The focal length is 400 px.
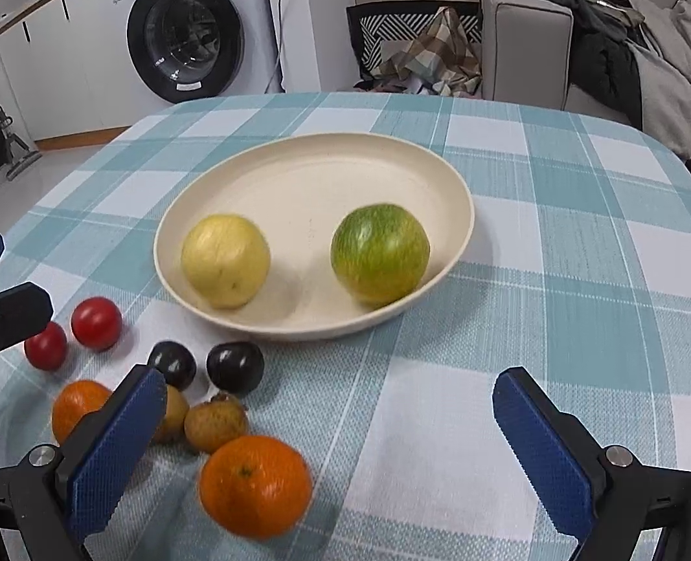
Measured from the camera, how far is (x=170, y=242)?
0.767ft

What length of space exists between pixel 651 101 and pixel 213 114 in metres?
0.910

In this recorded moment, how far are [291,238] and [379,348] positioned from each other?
99 mm

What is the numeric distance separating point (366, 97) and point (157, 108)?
135.4 cm

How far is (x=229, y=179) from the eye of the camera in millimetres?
288

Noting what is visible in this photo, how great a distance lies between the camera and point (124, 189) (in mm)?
337

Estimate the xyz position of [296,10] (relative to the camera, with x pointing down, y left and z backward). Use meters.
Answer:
(-0.800, 0.139, -0.973)

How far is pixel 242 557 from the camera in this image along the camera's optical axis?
4.87 inches

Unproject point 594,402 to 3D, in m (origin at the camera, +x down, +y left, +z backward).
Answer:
(0.058, -0.117, -0.153)

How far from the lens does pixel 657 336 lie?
0.558 ft

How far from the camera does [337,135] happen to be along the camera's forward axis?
301 millimetres

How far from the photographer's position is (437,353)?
0.185 metres

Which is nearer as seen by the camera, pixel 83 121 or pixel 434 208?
pixel 434 208

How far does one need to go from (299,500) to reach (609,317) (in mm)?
182

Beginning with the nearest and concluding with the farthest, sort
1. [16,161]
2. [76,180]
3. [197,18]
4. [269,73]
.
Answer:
1. [76,180]
2. [269,73]
3. [197,18]
4. [16,161]

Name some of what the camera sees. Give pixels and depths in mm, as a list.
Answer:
- cream plate (312, 177): 294 mm
- green fruit (380, 253): 176 mm
- yellow fruit (226, 259): 179 mm

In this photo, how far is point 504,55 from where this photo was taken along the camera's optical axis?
73.4 centimetres

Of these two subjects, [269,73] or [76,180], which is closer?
[76,180]
